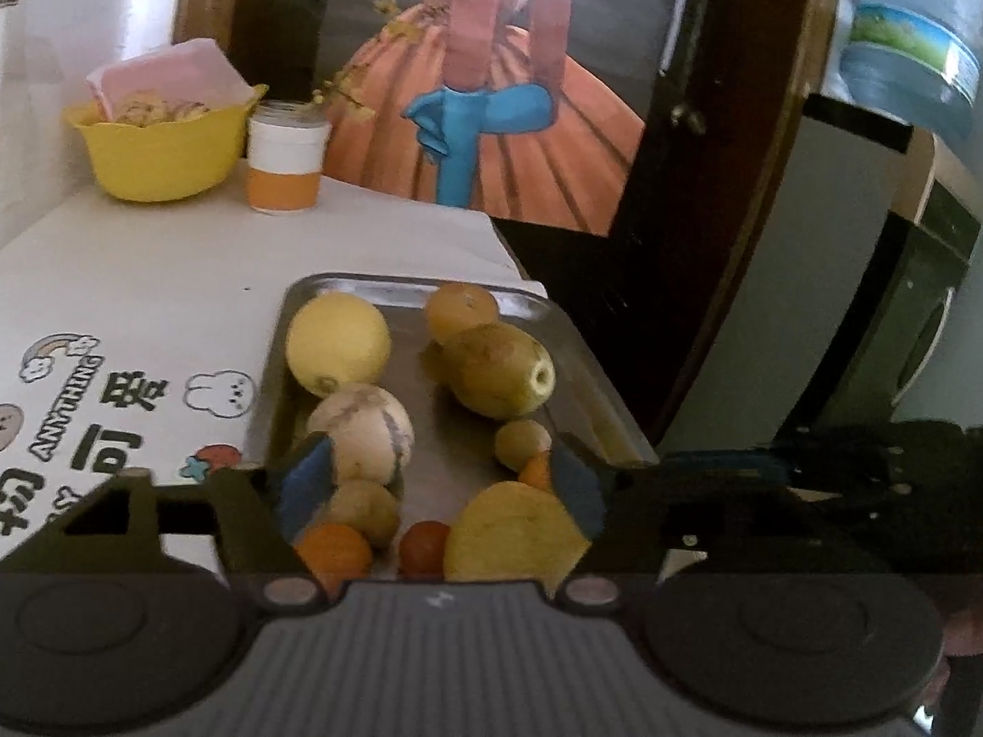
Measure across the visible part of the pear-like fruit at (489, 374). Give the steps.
Physical span ~ 5.6 cm
Endpoints: (449, 390), (549, 353)
Span in pixels = sqrt((549 - 449)**2 + (390 - 353)**2) = 107 px
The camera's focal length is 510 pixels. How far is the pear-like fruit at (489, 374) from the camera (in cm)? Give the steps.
Depth = focal length * physical span / span in pixels = 510 * 5.6 / 107 = 26.7 cm
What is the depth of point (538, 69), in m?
0.783
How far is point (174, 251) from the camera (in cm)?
38.2
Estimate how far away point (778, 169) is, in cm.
67.6
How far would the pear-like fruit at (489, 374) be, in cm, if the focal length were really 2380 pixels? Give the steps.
Depth = focal length * physical span / span in pixels = 2380 * 5.6 / 107 = 124.6 cm
